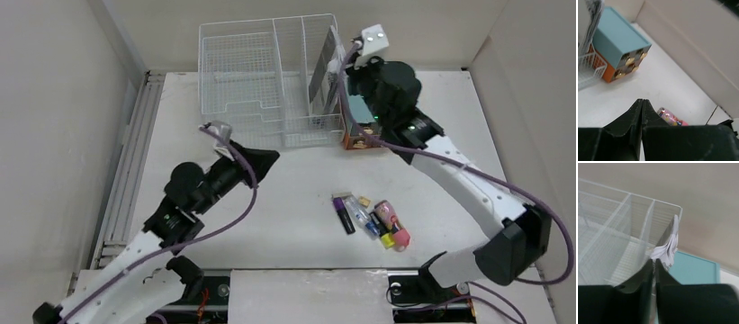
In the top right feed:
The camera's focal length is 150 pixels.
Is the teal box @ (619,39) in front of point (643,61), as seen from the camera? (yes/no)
yes
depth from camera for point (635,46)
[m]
0.481
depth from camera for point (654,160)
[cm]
2.9
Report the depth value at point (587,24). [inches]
15.8
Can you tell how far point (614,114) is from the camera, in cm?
44.5
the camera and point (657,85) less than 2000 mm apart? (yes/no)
yes
